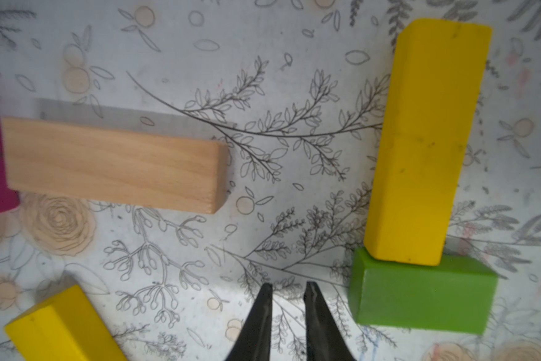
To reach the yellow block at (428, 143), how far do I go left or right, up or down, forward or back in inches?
Right by 2.2 inches, up by 2.4 inches, forward by 0.7 inches
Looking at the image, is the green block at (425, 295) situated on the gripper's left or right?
Right
